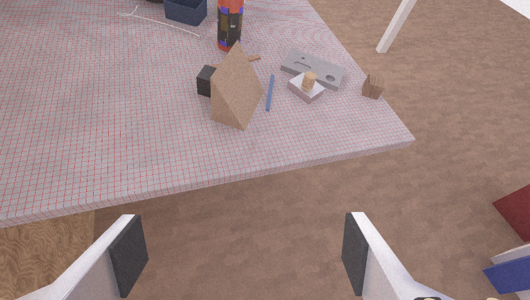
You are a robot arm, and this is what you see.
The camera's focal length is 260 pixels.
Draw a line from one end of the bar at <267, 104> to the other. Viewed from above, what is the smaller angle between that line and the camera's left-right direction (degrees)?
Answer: ~84 deg
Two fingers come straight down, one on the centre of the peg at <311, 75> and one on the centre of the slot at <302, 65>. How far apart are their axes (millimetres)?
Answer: ~87 millimetres
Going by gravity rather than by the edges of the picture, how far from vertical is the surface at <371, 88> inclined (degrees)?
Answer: ~1 deg
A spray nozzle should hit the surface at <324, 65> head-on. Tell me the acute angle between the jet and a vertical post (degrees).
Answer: ~0 deg
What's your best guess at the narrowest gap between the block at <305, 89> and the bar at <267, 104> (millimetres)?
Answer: ~34 millimetres
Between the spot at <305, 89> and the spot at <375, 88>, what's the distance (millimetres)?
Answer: ~178 millimetres
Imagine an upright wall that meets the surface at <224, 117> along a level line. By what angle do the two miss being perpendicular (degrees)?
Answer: ~90 deg
